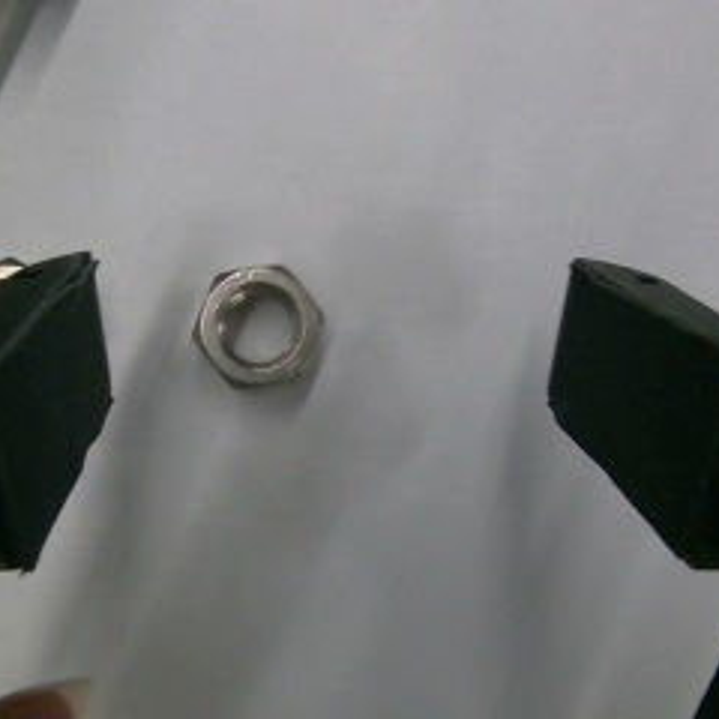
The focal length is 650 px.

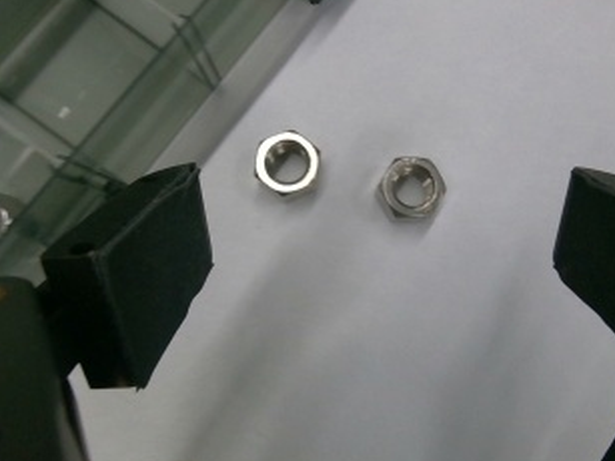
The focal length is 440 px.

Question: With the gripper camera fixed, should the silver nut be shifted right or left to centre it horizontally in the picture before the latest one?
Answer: right

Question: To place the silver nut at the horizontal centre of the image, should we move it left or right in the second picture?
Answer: left

